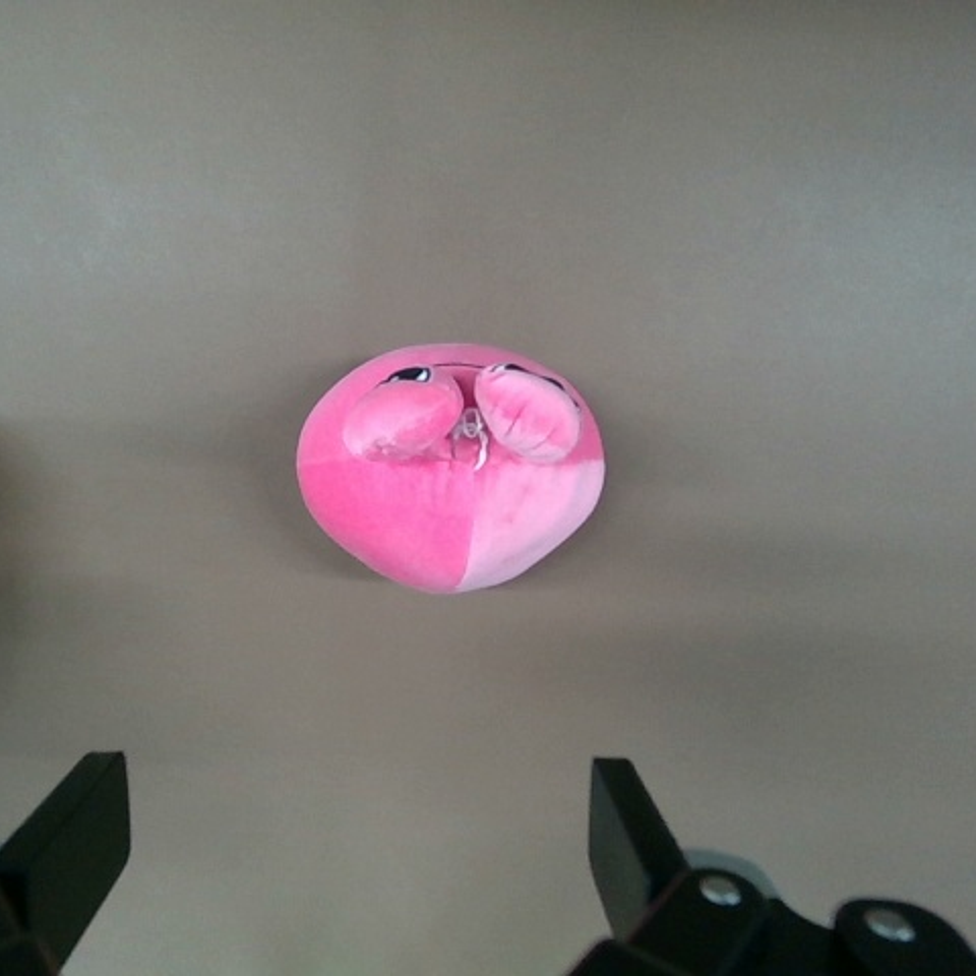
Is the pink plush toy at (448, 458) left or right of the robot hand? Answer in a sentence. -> Relative to the gripper, the pink plush toy at (448, 458) is on the right.
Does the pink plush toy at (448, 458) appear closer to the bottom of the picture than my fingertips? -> No.
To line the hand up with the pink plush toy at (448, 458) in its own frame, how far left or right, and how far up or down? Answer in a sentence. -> The alignment correction needed for the pink plush toy at (448, 458) in the gripper's own frame is 0.027 m to the right and 0.049 m up.
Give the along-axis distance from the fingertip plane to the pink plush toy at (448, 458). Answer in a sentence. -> In the pointing direction, the distance still to close between the jaws and the pink plush toy at (448, 458) is 0.236 m.
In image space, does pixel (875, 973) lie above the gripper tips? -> No.
